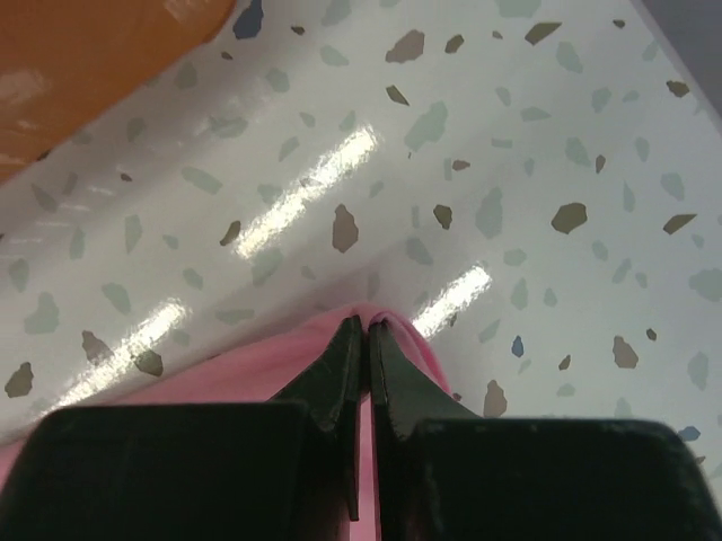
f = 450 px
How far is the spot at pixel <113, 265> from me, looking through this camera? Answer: 208 mm
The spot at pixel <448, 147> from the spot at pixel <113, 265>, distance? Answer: 169 mm
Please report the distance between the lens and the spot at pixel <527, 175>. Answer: 218 mm
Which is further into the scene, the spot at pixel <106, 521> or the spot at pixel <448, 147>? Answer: the spot at pixel <448, 147>
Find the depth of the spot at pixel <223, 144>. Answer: 205 mm
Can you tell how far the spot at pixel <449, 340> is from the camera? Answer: 226 mm
